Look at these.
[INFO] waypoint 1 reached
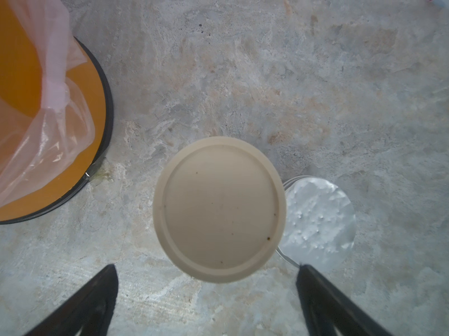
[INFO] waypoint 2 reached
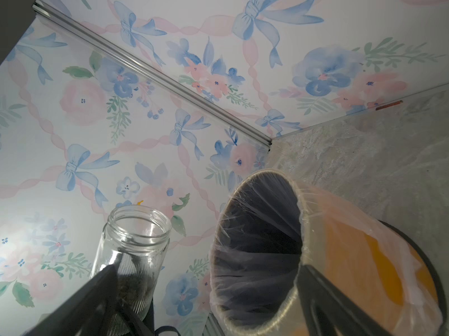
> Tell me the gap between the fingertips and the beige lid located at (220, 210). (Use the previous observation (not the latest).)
3.2 cm.
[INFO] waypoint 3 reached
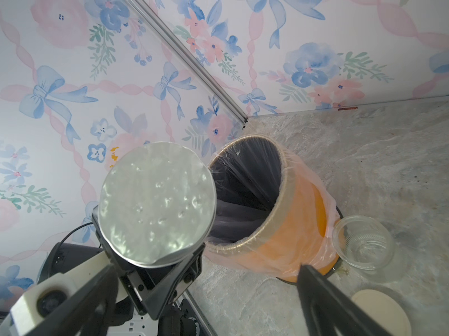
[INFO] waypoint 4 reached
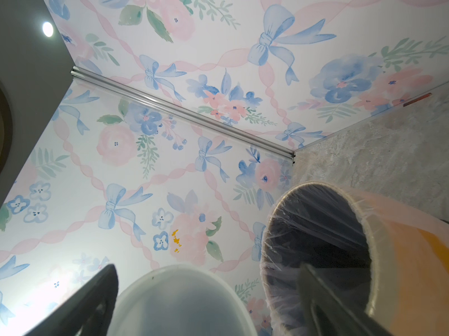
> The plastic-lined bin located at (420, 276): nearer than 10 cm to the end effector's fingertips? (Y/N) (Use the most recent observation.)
N.
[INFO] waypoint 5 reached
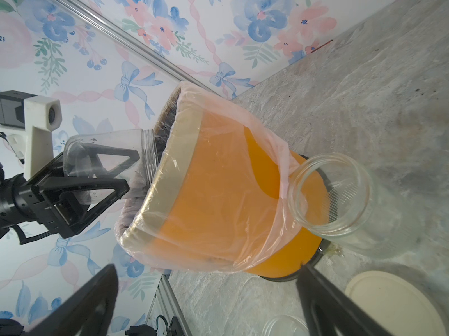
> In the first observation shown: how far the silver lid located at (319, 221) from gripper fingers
13.1 cm.
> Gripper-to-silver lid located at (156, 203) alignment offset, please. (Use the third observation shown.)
Left: 3.9 cm, up: 1.0 cm.
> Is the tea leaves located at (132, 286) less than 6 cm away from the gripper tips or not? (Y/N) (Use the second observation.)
N.
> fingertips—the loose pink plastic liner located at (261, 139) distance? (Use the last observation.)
16.7 cm.
